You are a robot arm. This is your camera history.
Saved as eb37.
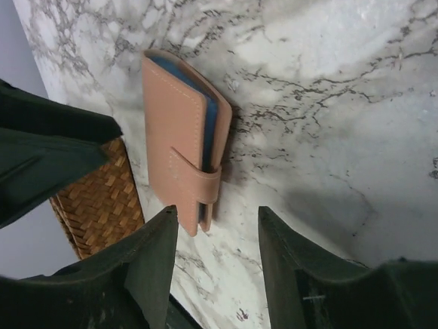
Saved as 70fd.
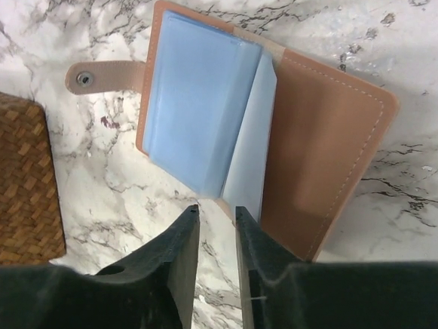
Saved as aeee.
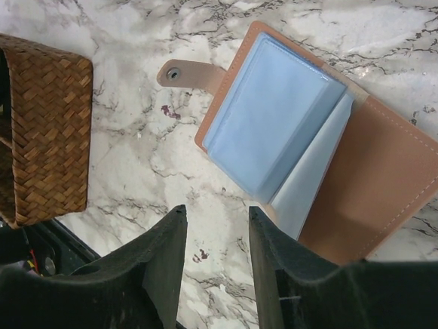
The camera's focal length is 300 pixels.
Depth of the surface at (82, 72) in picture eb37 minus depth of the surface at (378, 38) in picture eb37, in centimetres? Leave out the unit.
27.3
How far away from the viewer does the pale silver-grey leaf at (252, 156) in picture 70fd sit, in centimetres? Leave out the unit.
15.9
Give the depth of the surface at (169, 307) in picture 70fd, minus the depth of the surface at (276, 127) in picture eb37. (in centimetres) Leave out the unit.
-5.8
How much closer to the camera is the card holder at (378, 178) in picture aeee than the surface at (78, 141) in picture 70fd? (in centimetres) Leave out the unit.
12.7
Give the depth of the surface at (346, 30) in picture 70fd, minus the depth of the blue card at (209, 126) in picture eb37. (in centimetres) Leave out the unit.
-2.3
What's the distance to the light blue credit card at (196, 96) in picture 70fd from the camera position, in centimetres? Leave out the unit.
17.3
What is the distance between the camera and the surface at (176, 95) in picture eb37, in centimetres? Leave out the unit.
15.5
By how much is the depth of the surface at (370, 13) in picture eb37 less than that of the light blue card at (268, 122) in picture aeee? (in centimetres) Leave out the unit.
10.8
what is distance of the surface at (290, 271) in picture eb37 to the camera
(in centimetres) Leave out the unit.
6.9
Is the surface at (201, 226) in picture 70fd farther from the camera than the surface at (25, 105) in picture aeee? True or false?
False
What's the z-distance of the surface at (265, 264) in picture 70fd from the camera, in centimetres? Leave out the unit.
7.6
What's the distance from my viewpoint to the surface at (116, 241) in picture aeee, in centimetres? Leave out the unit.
35.3
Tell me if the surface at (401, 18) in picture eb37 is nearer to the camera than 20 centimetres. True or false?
True
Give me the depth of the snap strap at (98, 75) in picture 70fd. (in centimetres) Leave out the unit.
19.4
